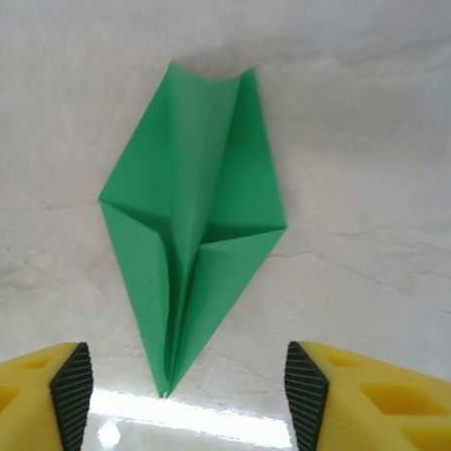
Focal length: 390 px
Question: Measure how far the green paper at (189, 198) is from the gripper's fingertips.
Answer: The green paper is 15.1 cm away.

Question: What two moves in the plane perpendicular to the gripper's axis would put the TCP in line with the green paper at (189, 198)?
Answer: Shift 0.3 cm to the right and 2.3 cm down.

